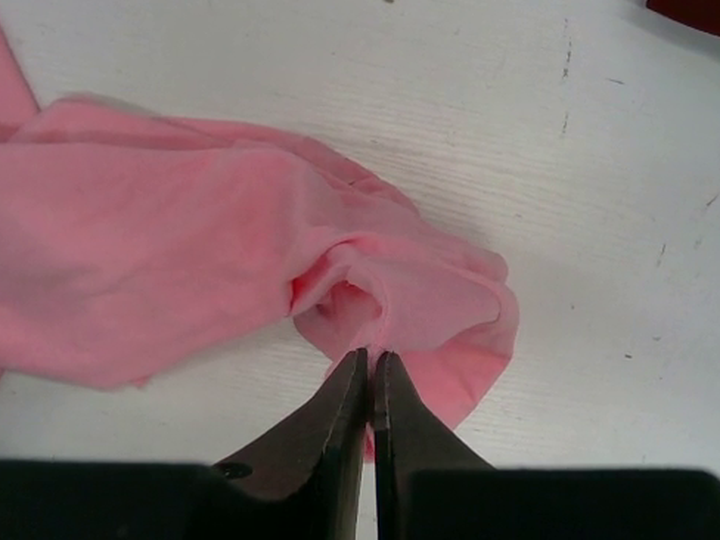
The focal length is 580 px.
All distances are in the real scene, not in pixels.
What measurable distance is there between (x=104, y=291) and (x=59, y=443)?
4.87 inches

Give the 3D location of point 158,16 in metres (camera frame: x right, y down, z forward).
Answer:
(-0.115, -0.145, 0.345)

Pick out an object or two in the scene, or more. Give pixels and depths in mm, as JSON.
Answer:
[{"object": "pink cloth", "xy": [146, 263], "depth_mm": 326}]

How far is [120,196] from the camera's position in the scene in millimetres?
327

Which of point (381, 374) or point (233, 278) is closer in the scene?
point (381, 374)

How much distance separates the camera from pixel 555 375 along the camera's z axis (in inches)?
14.53

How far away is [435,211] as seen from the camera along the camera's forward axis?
356 millimetres

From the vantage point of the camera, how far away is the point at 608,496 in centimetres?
3.2

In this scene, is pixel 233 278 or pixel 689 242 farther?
pixel 689 242

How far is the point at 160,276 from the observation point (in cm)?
32.8

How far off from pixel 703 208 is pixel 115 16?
372mm

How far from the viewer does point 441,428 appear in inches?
3.66

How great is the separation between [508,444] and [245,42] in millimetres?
301

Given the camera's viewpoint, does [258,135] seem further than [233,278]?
Yes

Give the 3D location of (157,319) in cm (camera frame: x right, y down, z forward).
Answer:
(-11.6, 2.9, 33.7)

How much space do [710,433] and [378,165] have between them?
0.942 feet

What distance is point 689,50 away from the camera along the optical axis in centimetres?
34.0

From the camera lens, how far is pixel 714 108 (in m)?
0.344
